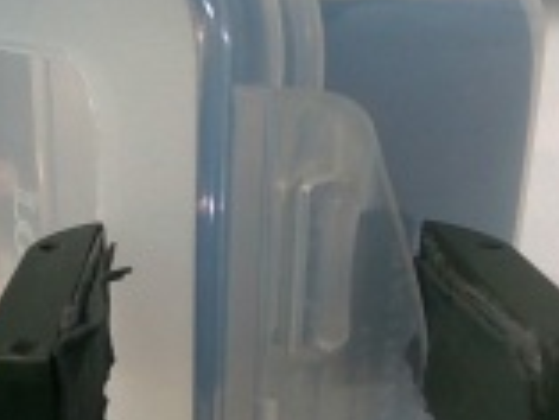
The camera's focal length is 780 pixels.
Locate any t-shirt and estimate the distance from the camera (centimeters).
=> T-shirt not found
Depth-wise, which is further back, the container near (33,44) or point (550,151)?
=> Point (550,151)
